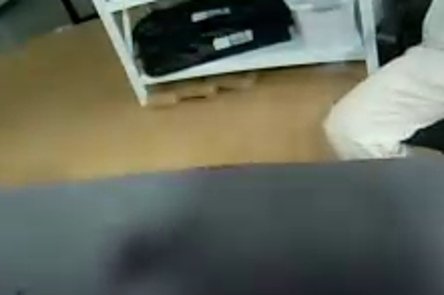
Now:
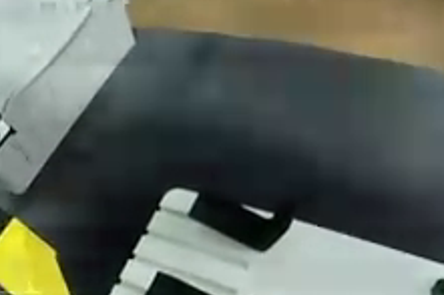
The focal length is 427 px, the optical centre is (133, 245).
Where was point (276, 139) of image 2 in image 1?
[19, 264]
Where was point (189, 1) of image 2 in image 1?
[68, 142]
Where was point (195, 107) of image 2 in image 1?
out of view
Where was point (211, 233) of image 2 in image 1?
out of view
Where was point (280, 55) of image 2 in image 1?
[36, 195]
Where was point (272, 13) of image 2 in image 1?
[140, 139]
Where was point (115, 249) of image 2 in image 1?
out of view
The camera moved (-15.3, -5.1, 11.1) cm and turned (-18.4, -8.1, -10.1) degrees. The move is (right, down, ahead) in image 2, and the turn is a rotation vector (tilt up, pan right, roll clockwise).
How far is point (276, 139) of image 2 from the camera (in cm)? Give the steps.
Match in image 1: (19, 264)
Lens distortion: too large to triangulate
Depth by eye ≈ 30.1 cm
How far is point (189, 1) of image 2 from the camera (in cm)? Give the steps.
Match in image 1: (68, 142)
Lens distortion: too large to triangulate
Depth by eye ≈ 170.9 cm
